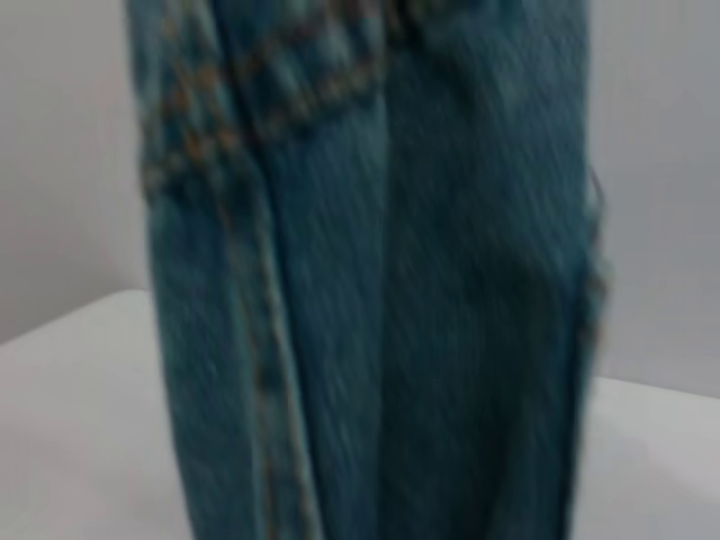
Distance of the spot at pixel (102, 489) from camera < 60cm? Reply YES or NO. YES
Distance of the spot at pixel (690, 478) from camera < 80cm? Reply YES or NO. YES
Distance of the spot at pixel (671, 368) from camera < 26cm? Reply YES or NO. NO
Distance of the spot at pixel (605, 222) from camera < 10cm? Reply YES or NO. NO
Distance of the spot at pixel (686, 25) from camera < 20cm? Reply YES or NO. NO
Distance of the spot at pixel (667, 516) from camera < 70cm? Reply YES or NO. YES
